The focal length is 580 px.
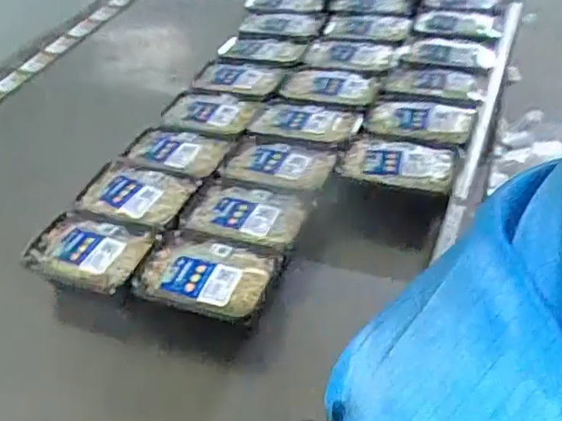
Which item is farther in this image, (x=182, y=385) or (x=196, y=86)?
(x=196, y=86)

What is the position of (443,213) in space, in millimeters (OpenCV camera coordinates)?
(247, 5, 882)

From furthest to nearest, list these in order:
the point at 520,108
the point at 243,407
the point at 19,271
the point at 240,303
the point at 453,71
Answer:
1. the point at 520,108
2. the point at 453,71
3. the point at 243,407
4. the point at 19,271
5. the point at 240,303

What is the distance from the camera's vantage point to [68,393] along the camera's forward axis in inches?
35.98

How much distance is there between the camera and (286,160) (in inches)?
37.49

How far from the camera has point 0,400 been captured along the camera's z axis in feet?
2.944

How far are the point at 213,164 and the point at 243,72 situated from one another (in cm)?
26.4

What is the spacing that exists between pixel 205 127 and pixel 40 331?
0.437 metres

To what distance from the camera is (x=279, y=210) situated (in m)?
0.848

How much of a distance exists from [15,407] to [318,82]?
74.8 cm

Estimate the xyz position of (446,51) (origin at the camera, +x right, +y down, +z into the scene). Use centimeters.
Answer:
(32.1, -30.9, 112.3)

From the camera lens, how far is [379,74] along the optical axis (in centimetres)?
110.1

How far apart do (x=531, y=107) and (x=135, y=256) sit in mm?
1964

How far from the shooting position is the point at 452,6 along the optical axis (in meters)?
1.187

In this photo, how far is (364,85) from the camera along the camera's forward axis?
106.6cm

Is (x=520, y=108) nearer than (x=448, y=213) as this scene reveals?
No

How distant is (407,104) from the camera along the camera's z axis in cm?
102.0

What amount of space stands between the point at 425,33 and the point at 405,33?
1.63 inches

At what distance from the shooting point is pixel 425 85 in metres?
1.069

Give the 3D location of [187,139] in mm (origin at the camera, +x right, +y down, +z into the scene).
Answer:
(-165, -124, 1030)

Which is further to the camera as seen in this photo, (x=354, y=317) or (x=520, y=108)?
(x=520, y=108)

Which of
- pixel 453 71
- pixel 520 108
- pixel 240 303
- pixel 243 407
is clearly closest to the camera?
pixel 240 303

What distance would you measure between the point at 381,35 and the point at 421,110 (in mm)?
259
